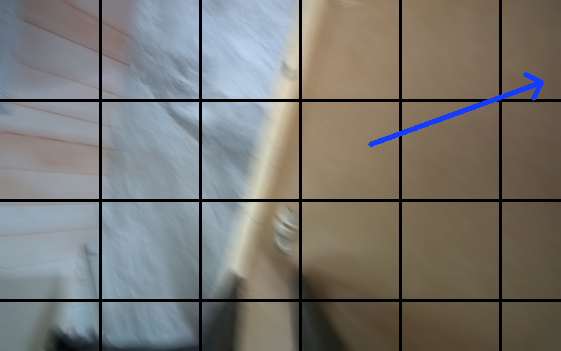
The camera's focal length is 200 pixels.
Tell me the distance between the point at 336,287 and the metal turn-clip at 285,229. 3.3 cm
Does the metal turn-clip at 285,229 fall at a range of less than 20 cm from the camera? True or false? true
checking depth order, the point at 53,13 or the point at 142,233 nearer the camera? the point at 142,233
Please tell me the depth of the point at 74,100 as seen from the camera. 41.3 cm
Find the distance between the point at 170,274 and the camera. 20.6 cm
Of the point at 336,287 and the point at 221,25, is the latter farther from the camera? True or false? true
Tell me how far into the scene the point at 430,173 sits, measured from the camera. 7.0 cm
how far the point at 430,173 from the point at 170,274 23.2 cm
